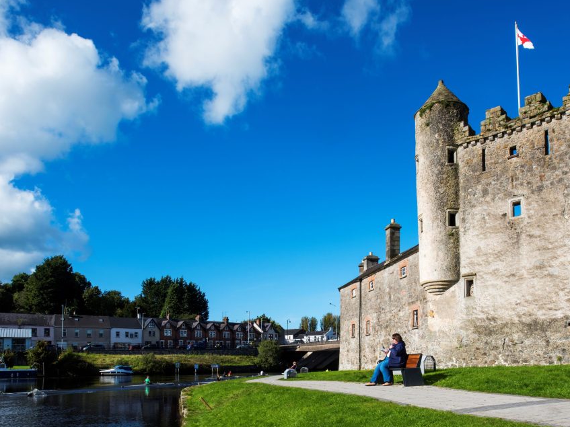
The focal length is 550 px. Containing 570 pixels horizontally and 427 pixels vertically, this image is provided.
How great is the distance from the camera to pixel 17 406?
3998 centimetres

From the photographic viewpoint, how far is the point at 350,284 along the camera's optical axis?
5081 centimetres

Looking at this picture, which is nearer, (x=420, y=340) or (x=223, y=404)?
(x=223, y=404)

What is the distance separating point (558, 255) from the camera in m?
25.2

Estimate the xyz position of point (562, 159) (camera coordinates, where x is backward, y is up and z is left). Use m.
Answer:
(-25.84, 2.58, -13.12)

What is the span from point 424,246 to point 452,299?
3.28 m

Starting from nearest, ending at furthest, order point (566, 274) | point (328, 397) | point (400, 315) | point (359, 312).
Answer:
point (328, 397)
point (566, 274)
point (400, 315)
point (359, 312)

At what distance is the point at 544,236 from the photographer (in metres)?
26.0

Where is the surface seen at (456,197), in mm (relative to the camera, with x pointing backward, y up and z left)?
(-29967, 880, -9373)

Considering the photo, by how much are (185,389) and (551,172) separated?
1281 inches

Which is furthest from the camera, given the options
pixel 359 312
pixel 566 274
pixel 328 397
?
pixel 359 312

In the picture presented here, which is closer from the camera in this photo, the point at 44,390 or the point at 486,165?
the point at 486,165

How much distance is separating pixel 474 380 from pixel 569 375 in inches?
130

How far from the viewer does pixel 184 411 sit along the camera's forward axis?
32.0 metres

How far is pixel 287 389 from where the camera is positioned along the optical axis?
23352 mm

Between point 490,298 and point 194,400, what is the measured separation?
18637mm

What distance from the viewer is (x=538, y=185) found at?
2662cm

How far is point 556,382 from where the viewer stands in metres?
17.8

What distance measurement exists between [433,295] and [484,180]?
6.88 metres

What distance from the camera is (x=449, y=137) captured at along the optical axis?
101ft

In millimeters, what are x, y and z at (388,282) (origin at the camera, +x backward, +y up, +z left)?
(-40329, -5082, -7602)

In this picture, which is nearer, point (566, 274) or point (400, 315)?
point (566, 274)

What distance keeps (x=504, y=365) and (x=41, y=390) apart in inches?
1609
